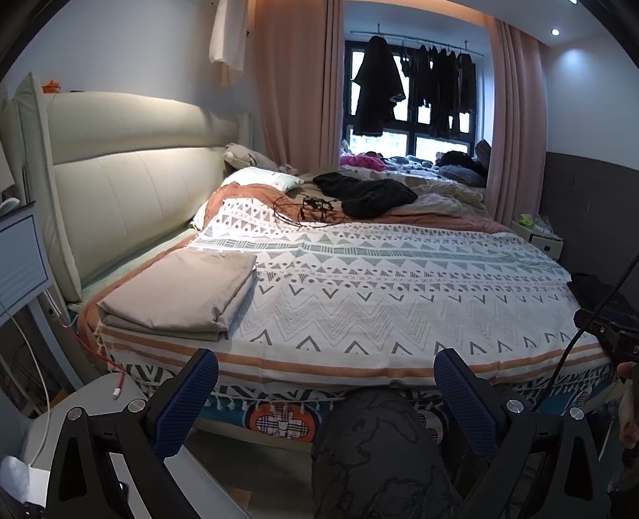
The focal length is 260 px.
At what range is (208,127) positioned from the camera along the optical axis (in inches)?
52.57

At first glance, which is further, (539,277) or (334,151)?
(334,151)

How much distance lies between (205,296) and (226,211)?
707mm

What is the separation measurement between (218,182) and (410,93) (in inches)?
86.75

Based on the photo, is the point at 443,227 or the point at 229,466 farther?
the point at 443,227

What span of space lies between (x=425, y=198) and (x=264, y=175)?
100.3cm

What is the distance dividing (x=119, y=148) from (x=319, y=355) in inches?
39.93

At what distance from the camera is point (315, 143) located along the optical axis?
1.88 metres

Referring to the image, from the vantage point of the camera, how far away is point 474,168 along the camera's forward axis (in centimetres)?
202.0

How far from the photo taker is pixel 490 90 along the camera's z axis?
196.5 cm

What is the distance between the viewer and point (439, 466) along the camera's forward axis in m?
0.22

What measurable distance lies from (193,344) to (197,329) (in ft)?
0.14

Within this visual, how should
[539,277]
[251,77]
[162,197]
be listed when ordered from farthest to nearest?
[251,77], [162,197], [539,277]

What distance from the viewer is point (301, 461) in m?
0.62

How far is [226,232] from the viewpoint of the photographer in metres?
1.04

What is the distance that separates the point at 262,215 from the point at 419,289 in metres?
0.78

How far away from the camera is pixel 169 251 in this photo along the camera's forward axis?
0.84 meters

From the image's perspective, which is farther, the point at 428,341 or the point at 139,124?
the point at 139,124

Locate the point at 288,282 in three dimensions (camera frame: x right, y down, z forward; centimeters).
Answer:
(-7.8, 5.7, 64.8)

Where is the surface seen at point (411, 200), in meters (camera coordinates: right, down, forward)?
(0.560, -0.366, 1.487)

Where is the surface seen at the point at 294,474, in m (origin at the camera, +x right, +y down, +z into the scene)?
(-0.079, 0.643, 0.576)

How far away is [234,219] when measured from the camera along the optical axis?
1.09 metres

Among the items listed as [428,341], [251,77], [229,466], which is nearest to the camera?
[428,341]
